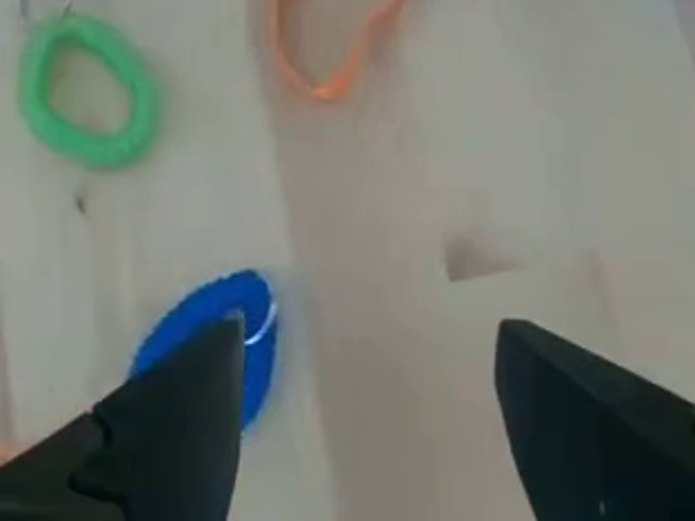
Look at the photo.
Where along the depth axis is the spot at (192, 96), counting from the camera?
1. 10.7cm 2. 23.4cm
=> 2
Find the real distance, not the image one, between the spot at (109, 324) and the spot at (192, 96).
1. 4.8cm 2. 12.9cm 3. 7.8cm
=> 3
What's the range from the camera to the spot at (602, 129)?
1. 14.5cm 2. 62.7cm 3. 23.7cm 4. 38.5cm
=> 3
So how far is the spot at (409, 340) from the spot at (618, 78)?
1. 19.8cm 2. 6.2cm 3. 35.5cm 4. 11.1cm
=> 4
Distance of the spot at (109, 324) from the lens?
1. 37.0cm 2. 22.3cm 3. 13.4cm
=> 2
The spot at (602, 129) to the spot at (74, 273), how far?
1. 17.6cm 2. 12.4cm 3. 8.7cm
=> 1
